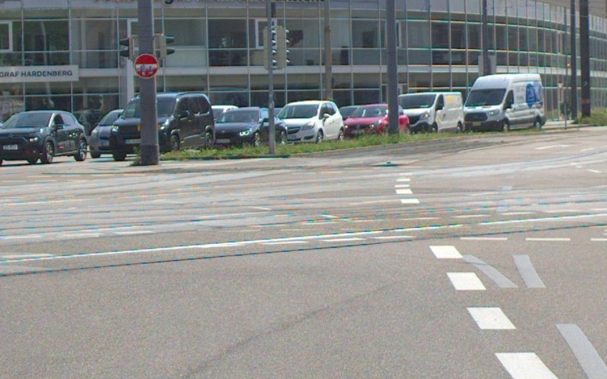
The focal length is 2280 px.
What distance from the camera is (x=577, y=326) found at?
16040 millimetres

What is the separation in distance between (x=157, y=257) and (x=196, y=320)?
5.52 m

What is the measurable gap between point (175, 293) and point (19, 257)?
14.4ft

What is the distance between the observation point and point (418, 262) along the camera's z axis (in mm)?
21152

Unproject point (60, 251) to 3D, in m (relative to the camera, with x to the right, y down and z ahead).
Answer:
(-2.48, 0.63, 23.29)

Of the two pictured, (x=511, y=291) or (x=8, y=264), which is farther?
(x=8, y=264)

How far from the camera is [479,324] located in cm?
1628

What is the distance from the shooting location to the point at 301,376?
13.3m

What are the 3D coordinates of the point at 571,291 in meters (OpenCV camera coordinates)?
(2.20, 0.83, 18.66)

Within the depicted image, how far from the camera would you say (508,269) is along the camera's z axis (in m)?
20.5

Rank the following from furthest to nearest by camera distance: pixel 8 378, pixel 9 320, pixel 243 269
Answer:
1. pixel 243 269
2. pixel 9 320
3. pixel 8 378

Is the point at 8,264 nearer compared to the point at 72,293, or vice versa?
the point at 72,293

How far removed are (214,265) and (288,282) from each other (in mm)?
1844

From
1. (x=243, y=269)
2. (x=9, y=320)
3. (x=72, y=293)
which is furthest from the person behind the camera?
(x=243, y=269)

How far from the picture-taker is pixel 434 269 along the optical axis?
20513mm

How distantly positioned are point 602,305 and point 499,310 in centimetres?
89

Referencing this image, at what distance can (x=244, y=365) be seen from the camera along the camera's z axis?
13888 mm

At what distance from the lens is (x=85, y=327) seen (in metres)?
15.9

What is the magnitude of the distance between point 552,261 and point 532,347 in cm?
633

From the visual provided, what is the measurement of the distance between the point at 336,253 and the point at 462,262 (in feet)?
5.59

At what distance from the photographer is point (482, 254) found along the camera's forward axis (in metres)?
22.0

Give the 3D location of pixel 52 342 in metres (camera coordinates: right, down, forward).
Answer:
(-1.65, 1.00, 15.02)
